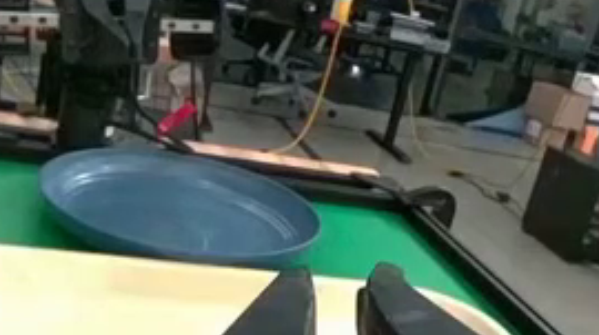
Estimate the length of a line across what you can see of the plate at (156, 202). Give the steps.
Actual size ≈ 24.4 cm
Edges: (43, 189), (318, 224)
Apparent size = sqrt((318 - 43)^2 + (224 - 189)^2) = 277 px
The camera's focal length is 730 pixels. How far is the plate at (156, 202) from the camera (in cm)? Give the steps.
Depth = focal length * actual size / apparent size = 730 * 24.4 / 277 = 64.3 cm
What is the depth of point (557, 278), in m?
3.241
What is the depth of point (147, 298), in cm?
50.5
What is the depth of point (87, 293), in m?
0.495
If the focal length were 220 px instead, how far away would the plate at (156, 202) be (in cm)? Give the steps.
Depth = focal length * actual size / apparent size = 220 * 24.4 / 277 = 19.4 cm
